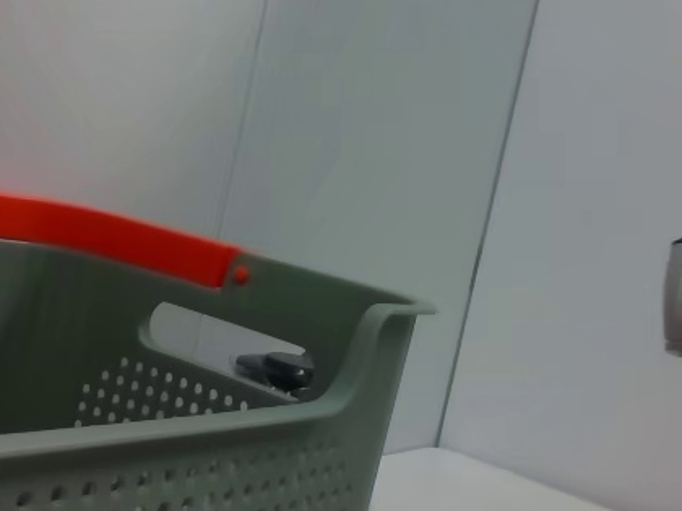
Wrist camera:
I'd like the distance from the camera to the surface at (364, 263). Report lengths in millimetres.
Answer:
about 829 mm
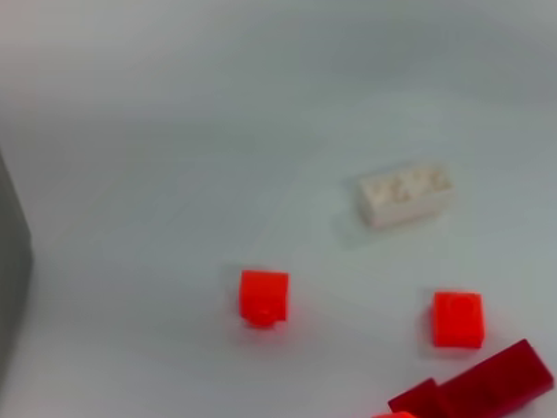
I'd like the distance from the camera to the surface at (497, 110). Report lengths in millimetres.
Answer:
about 341 mm
